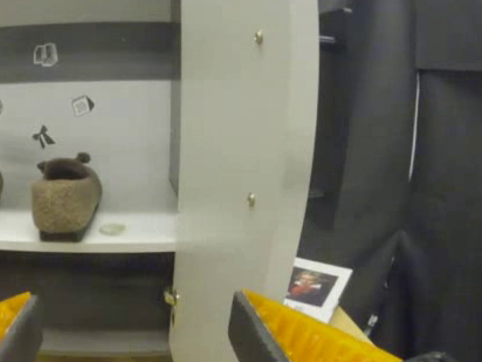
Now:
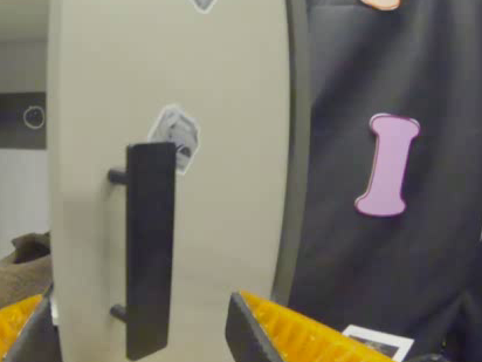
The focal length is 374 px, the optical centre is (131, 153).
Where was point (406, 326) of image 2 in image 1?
[345, 260]
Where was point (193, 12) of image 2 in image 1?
moved
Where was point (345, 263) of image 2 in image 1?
hidden
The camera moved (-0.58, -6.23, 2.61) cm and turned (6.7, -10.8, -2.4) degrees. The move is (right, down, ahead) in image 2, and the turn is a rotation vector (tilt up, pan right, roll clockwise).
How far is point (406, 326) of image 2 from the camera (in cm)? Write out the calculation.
Match in image 1: (345, 260)
Lens distortion: too large to triangulate
Depth: about 81.4 cm
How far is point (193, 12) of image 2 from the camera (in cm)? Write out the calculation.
Match in image 1: it moved, so can't triangulate
Depth: about 26.3 cm
